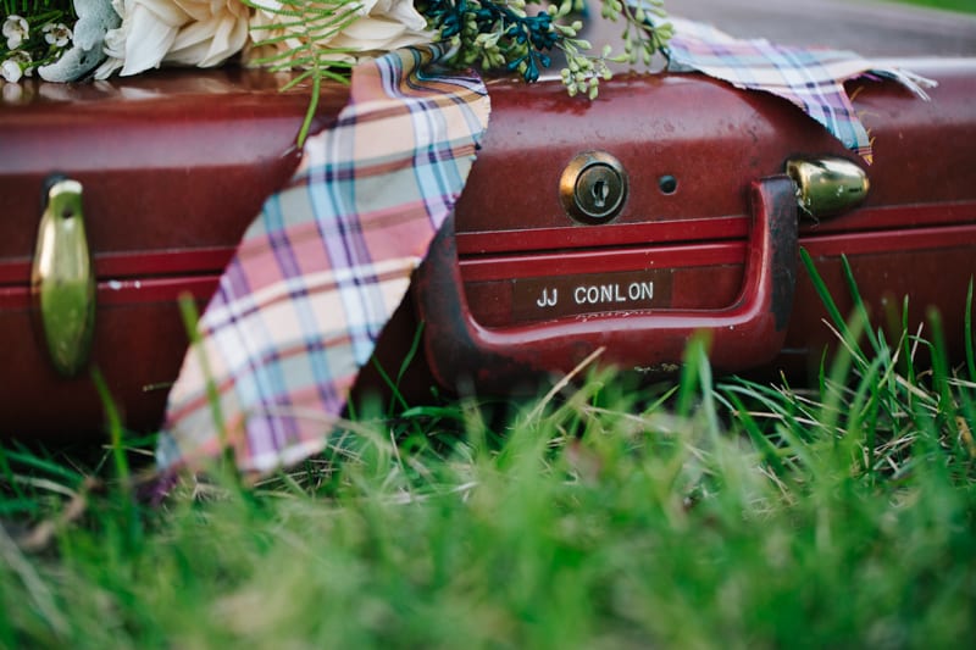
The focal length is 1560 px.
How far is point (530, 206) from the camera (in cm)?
51.3
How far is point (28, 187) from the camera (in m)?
0.473
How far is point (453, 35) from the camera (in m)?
0.534
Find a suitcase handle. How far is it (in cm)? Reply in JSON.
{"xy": [619, 333], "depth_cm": 50.9}
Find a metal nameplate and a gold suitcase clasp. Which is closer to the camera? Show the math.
Metal nameplate: at (589, 294), depth: about 52.4 cm
Gold suitcase clasp: at (65, 278), depth: about 47.1 cm
Depths: 47.1 < 52.4
Closer: gold suitcase clasp
